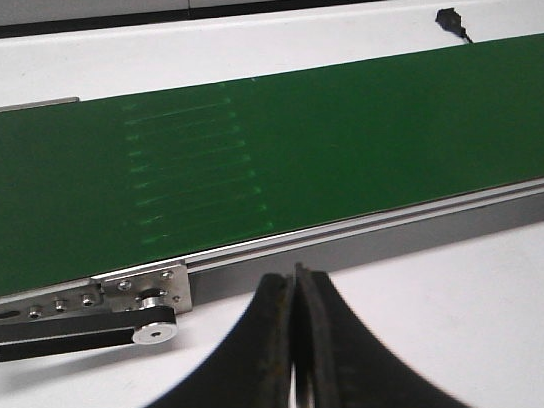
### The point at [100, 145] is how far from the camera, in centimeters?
about 35.0 centimeters

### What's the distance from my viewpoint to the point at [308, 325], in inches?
about 3.9 inches

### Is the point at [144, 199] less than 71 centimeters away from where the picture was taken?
yes

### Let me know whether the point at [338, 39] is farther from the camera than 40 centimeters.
yes

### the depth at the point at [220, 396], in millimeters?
about 69 millimeters

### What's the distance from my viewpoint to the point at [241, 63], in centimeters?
about 50.8 centimeters

